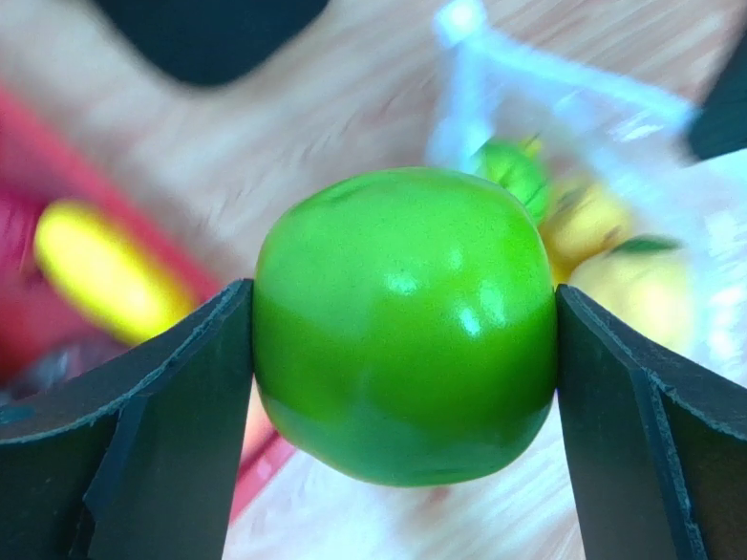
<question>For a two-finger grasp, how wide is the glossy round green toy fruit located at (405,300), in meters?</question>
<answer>about 0.064 m</answer>
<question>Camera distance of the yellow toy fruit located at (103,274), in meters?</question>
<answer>about 0.382 m</answer>
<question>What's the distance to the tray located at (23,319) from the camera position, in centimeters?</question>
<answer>about 42.9 cm</answer>
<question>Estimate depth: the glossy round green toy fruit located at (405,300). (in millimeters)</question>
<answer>about 118 mm</answer>
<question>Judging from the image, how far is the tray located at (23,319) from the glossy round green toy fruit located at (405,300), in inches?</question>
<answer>about 16.3 in</answer>
